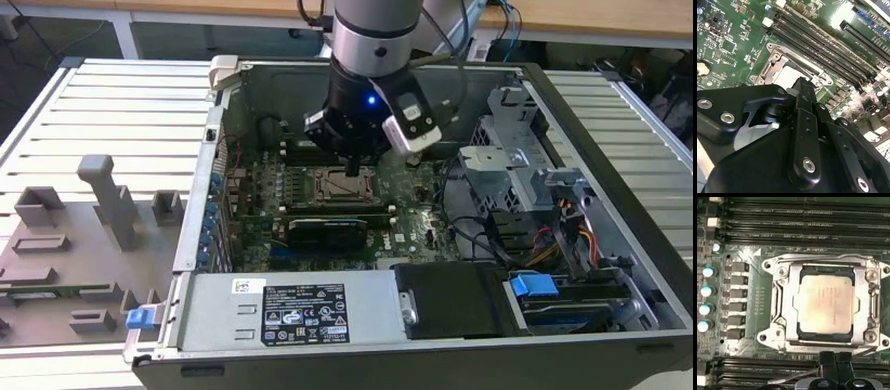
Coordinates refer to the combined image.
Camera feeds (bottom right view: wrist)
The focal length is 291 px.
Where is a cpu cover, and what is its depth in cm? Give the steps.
Location: (785, 303)
Edges: (771, 301), (880, 305)
Size in pixels = √((880 − 771)² + (305 − 301)²) = 109 px
Real size ≈ 8.3 cm
Depth = focal length × real size / size in pixels = 291 × 8.3 / 109 = 22.2 cm
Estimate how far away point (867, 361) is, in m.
0.220
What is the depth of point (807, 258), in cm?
22.7
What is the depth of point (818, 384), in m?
0.115
